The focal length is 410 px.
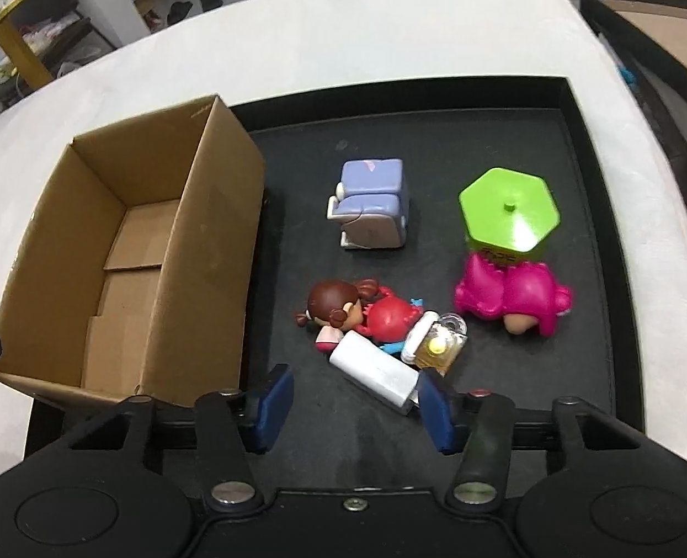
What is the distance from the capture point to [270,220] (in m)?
0.30

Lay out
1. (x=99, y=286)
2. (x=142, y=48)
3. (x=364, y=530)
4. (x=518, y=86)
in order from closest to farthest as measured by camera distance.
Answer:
(x=364, y=530) < (x=518, y=86) < (x=99, y=286) < (x=142, y=48)

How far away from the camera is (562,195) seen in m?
0.25

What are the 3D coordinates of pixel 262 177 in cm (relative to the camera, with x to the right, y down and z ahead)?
(-5.7, -7.2, 28.3)

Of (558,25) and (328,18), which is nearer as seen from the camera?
(558,25)

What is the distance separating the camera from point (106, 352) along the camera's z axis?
0.899 ft

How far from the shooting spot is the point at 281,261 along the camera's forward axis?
28.6 centimetres

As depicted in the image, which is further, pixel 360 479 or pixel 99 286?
pixel 99 286

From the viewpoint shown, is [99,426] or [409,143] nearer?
[99,426]

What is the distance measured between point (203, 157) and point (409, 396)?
0.557 feet

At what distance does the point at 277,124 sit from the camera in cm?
34.7

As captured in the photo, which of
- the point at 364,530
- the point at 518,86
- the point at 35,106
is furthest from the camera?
the point at 35,106

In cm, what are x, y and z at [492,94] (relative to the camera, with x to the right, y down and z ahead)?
(11.8, -14.7, 29.0)

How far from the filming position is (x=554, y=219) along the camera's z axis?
0.20 m

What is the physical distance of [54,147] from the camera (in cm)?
50.9

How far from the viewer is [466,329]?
23.4cm

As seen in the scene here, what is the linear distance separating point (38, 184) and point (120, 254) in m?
0.32

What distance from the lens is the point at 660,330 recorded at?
7.61 inches

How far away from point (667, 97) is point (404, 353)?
0.39 m

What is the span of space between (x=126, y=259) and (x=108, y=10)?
1.77 meters

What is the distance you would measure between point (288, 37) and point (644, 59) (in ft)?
1.43

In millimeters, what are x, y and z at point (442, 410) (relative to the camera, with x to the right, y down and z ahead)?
(24, 32, 94)

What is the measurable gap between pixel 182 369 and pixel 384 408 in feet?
0.37
